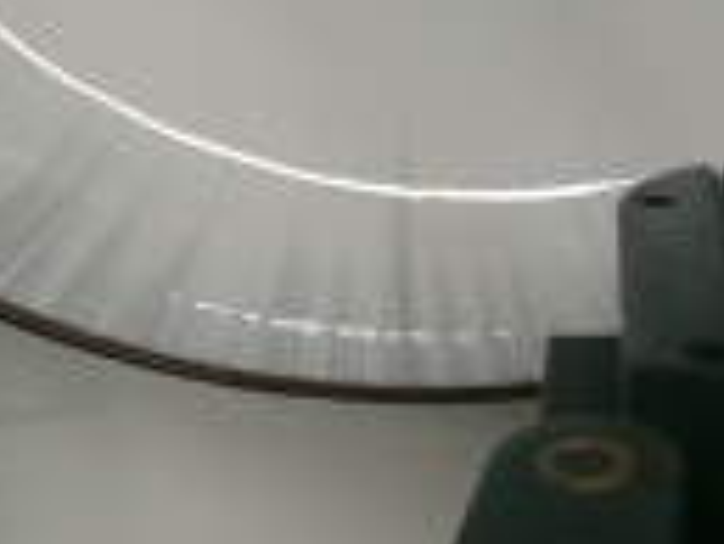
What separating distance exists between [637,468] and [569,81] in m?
0.071

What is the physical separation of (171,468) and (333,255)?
2.4 centimetres

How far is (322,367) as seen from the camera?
4.34 inches

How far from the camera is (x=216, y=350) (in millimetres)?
109

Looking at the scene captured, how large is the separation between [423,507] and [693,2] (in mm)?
64

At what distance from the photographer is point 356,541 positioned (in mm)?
112

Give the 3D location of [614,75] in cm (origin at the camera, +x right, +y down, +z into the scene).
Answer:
(2.8, -2.1, 13.1)

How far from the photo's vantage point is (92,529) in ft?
0.369

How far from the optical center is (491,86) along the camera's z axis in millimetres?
131

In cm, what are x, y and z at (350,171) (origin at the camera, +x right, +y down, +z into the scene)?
(0.0, -1.0, 12.8)

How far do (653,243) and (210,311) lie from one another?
0.042 metres

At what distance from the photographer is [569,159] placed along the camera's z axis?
0.127 meters

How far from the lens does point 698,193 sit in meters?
0.097

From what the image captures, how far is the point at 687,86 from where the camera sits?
12.9cm

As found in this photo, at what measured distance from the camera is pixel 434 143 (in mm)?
129

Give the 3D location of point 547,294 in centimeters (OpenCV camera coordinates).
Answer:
(1.8, 0.2, 11.9)
